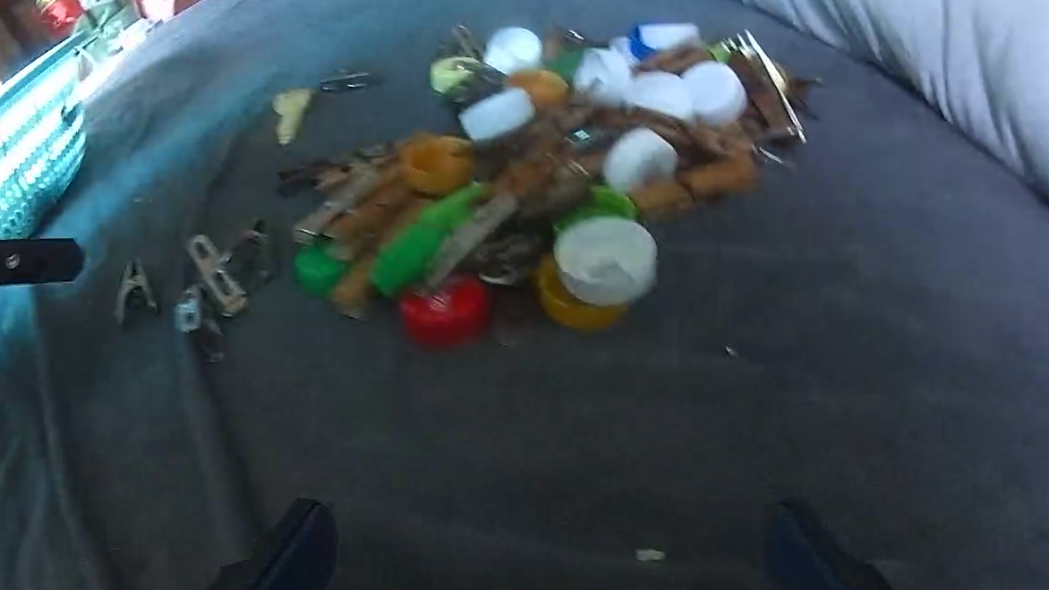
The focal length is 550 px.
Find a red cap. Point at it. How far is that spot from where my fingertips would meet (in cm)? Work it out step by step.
Where the fingertips would meet: pixel (552, 500), depth ≈ 12.9 cm
Red cap: pixel (443, 313), depth ≈ 17.4 cm
Ahead = object depth − fingertip depth = 17.4 − 12.9 = 4.5 cm
Right of the fingertips ≈ -3.5 cm
Down from the fingertips ≈ -4.8 cm
Straight-line distance = √(ahead² + right² + down²) = √(4.5² + (-3.5)² + (-4.8)²) = 7.5 cm
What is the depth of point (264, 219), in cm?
23.3
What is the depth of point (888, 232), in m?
0.19
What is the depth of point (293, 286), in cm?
20.4
